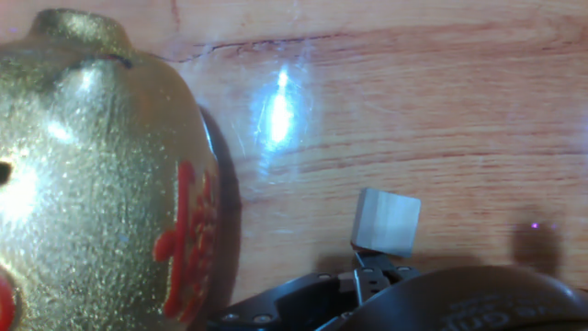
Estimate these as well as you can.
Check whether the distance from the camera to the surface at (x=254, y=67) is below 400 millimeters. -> Yes
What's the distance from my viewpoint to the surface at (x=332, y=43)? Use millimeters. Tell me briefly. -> Approximately 243 millimeters.
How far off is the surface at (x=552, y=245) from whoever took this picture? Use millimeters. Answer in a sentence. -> It's about 236 millimeters away.
